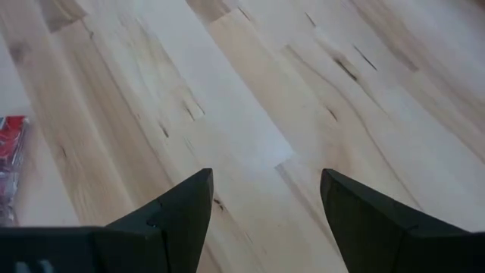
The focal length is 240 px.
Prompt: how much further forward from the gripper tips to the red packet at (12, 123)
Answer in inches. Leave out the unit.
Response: 4.4

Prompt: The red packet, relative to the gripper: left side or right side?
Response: left

